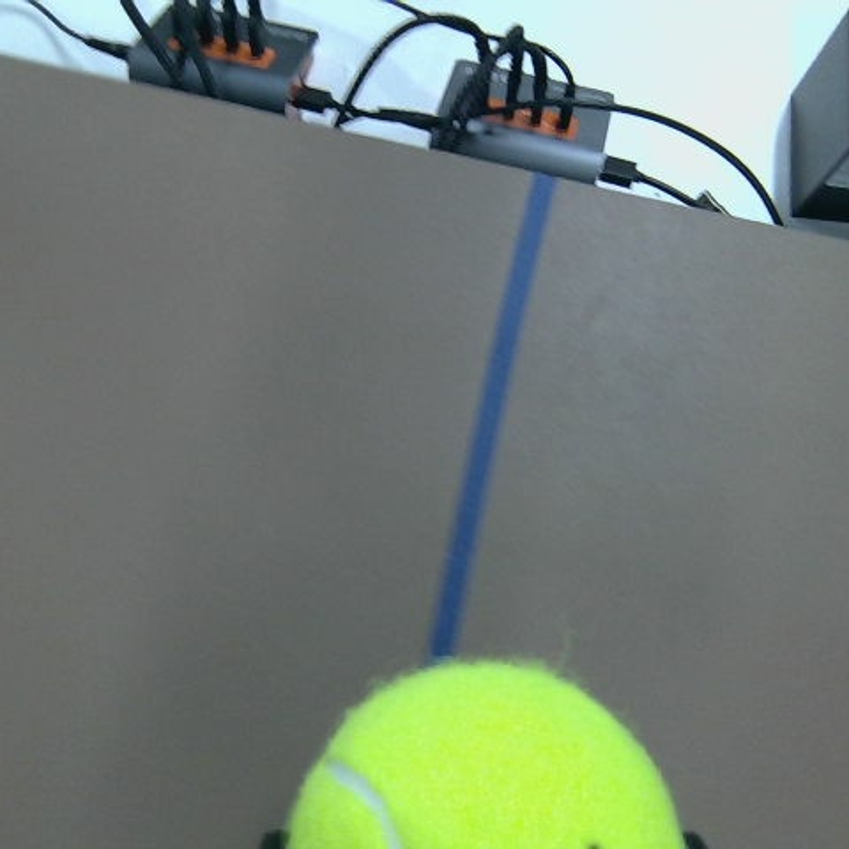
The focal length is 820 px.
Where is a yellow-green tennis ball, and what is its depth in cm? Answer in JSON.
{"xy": [581, 779], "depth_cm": 13.0}
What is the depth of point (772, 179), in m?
0.452
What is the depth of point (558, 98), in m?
0.388
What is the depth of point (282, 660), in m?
0.302
